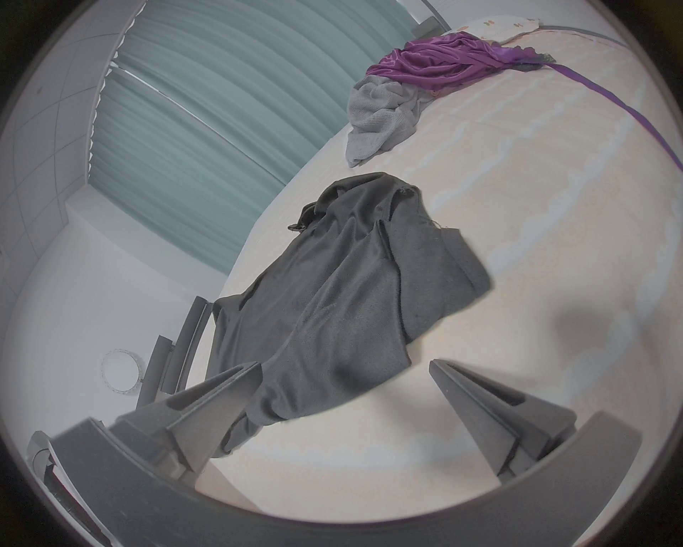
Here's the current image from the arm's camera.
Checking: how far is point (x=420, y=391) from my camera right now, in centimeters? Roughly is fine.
Roughly 9cm

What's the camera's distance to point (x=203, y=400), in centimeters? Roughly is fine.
Roughly 5cm

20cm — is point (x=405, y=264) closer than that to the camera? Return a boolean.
True

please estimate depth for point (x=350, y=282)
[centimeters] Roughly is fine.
Roughly 17cm

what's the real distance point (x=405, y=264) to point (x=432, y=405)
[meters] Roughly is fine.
Roughly 0.09m

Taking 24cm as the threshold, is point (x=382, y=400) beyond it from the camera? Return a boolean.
False

